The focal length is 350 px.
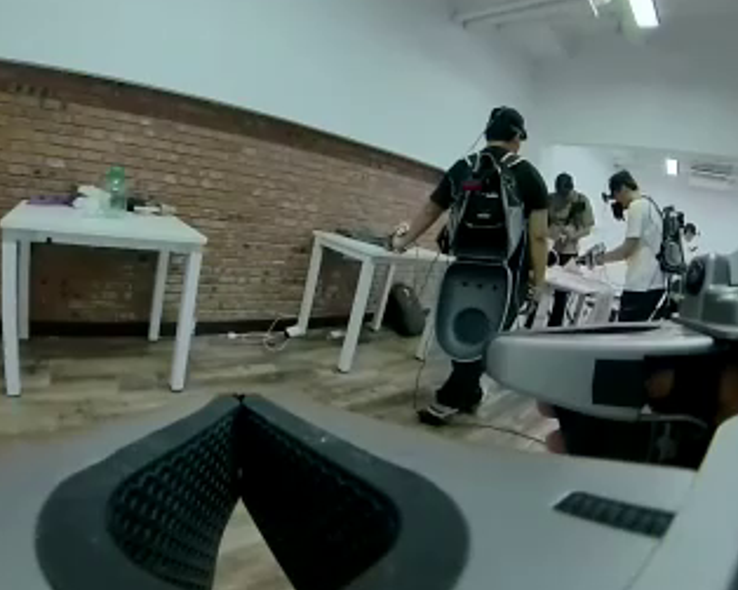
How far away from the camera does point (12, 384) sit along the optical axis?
91.9 cm

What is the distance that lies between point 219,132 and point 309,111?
562 millimetres

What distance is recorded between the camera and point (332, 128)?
2075 millimetres

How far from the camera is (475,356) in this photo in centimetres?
161.1

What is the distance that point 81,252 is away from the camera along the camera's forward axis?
4.398 feet

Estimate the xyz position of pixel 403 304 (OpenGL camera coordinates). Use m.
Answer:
(0.274, -0.077, -3.009)

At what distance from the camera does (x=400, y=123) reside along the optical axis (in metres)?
2.496

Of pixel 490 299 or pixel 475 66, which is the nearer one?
pixel 490 299

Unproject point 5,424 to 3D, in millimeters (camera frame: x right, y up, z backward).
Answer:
(-1195, -551, -812)

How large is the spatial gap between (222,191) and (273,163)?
384 mm

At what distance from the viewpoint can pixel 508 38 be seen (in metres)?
3.324

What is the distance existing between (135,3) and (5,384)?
1.856 m

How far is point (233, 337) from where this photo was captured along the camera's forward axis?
2105 mm

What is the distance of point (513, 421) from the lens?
6.817 ft

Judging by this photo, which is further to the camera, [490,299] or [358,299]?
[358,299]

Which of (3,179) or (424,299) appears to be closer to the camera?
(3,179)

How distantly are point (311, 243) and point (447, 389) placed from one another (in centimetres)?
122.9

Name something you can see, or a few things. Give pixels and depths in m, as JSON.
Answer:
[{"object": "white table", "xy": [104, 231], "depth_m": 1.010}]
